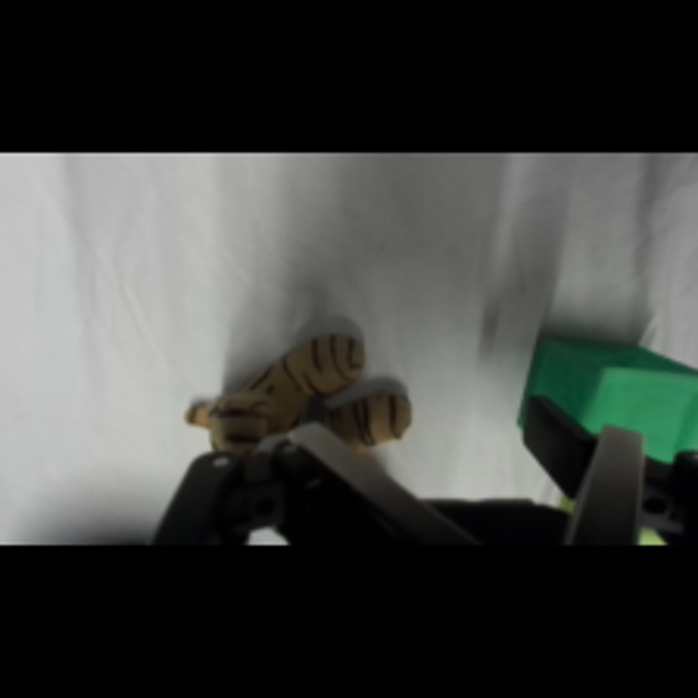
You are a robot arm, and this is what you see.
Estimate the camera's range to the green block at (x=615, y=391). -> Somewhere near 16.3 cm.
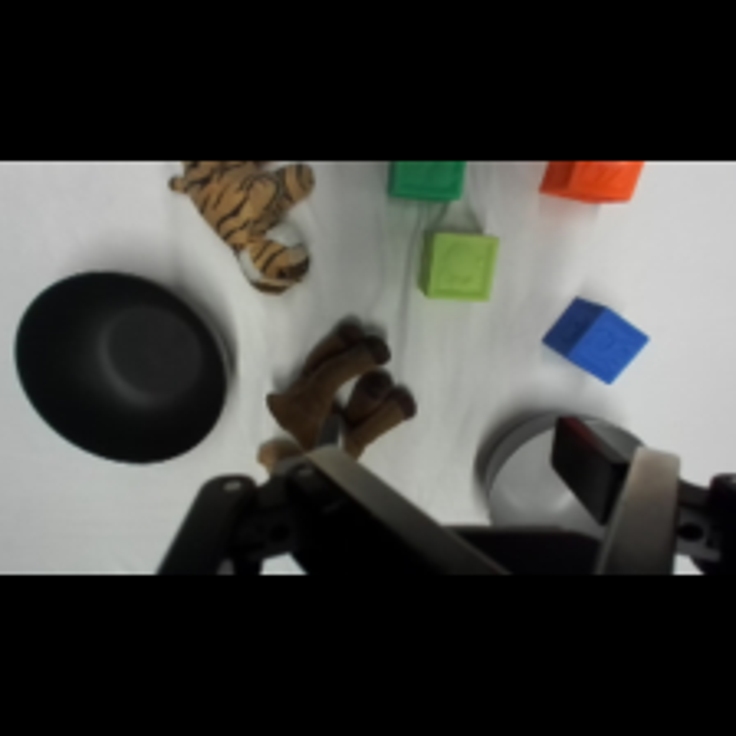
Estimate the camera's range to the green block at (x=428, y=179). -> Somewhere near 31.7 cm.
